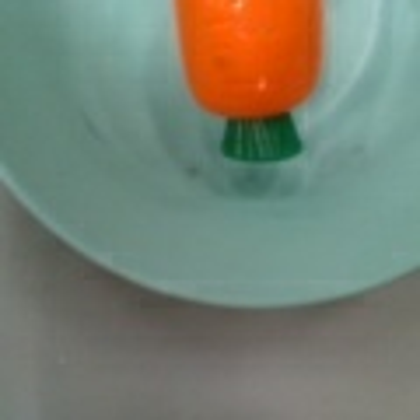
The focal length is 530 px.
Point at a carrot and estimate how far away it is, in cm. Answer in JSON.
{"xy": [250, 64], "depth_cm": 11.5}
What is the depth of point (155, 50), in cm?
14.5
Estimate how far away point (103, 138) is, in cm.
13.8
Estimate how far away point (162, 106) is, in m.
0.148
